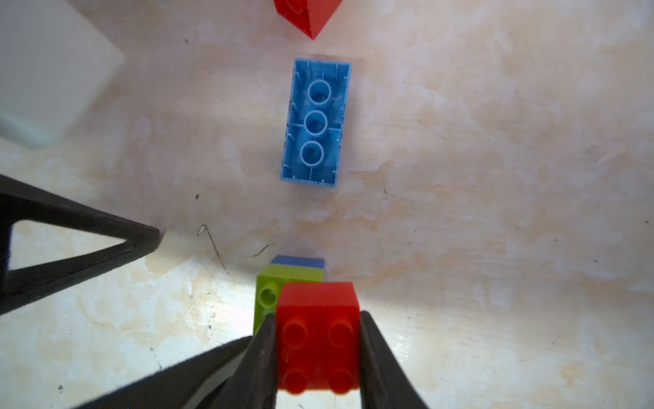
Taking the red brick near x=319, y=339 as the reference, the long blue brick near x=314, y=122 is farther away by 0.048m.
